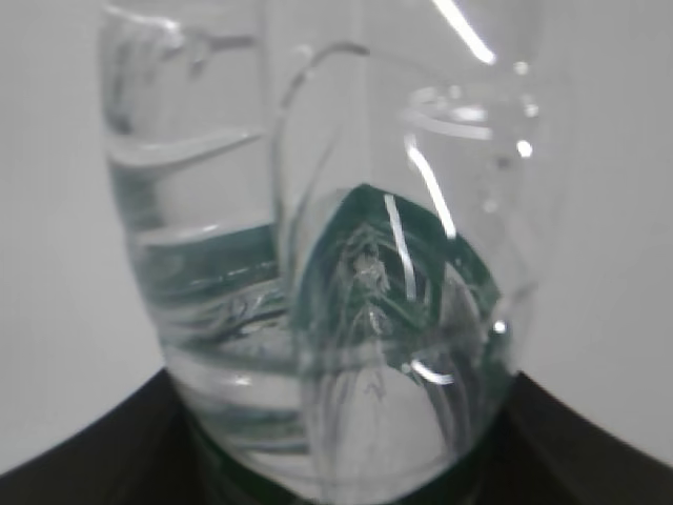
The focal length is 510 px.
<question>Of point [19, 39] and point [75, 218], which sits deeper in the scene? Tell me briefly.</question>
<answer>Point [75, 218], by depth.</answer>
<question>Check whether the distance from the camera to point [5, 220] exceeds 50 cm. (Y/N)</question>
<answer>N.</answer>
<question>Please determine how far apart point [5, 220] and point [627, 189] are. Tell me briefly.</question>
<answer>Best guess: 31.6 cm.</answer>
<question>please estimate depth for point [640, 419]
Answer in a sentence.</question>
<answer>It's 26.7 cm away.</answer>
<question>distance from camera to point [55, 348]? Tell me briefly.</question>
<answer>Estimated at 29.9 cm.</answer>
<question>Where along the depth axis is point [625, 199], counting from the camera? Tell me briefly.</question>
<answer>26.7 cm.</answer>
